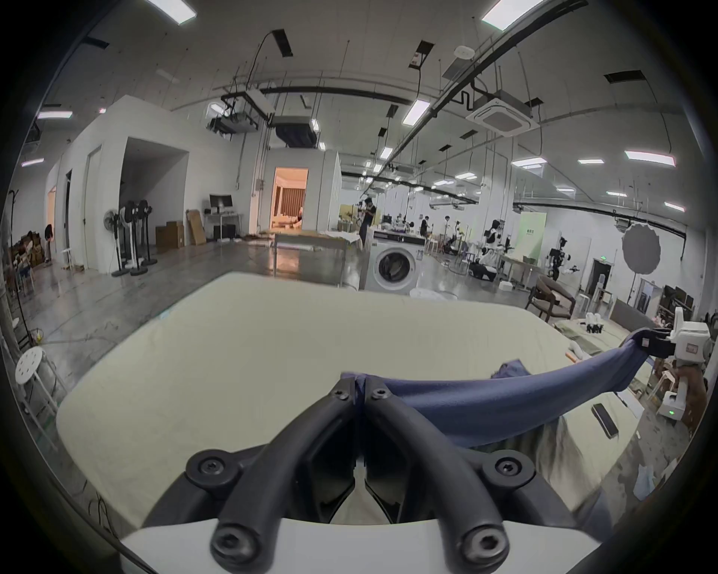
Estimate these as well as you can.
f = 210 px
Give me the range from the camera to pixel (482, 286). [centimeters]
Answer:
The distance between the lens and pixel (482, 286) is 419 centimetres.
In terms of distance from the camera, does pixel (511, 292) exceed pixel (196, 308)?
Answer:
Yes
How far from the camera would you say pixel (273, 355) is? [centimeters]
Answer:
The distance from the camera to pixel (273, 355) comes out to 54 centimetres.
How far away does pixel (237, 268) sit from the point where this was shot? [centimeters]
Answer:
Looking through the camera, pixel (237, 268) is about 305 centimetres away.
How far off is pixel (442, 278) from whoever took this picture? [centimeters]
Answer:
The range from the camera to pixel (442, 278) is 419 centimetres.
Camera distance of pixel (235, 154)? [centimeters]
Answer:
From the look of it, pixel (235, 154) is 497 centimetres from the camera.
